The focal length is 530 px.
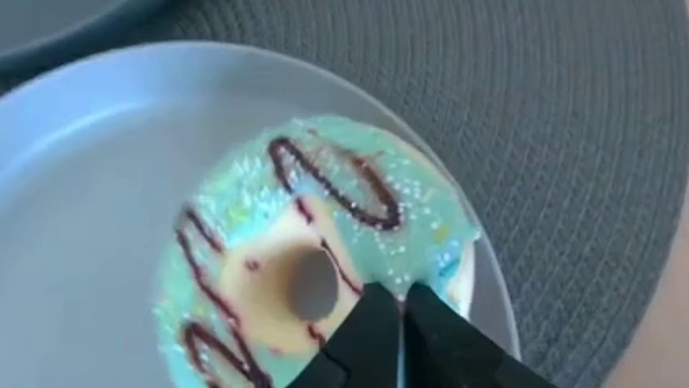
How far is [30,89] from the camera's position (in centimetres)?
17.0

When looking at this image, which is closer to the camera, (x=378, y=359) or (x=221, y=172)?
(x=378, y=359)

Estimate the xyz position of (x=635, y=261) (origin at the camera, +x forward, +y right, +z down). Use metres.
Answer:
(0.149, 0.084, 0.019)

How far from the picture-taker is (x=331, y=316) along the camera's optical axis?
12.1 cm

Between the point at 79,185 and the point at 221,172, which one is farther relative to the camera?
the point at 79,185

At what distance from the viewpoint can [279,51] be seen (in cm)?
18.3

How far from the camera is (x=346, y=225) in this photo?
12.1 centimetres

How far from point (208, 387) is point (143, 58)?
0.105 metres

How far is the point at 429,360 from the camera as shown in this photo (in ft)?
0.252

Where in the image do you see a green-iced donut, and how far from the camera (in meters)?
[303, 290], 0.130 meters

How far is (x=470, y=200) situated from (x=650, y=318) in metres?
0.061

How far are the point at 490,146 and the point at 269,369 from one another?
0.095m

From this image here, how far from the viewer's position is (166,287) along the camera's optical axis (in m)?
0.130

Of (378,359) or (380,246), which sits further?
(380,246)

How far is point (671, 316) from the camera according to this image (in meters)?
0.146

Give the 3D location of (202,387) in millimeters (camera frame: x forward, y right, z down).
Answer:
(119, -33, 44)

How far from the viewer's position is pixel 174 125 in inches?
6.68

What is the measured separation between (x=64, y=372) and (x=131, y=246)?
0.040 metres
